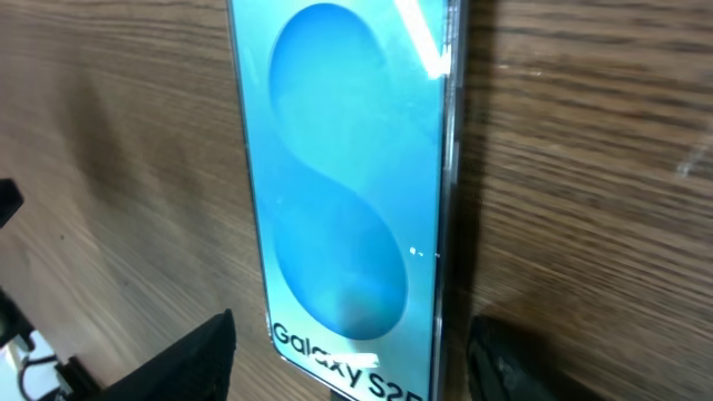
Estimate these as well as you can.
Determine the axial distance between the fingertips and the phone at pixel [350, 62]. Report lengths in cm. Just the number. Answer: 2
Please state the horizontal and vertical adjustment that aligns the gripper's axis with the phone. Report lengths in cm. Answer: left 0, up 7
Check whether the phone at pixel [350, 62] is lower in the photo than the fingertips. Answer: no
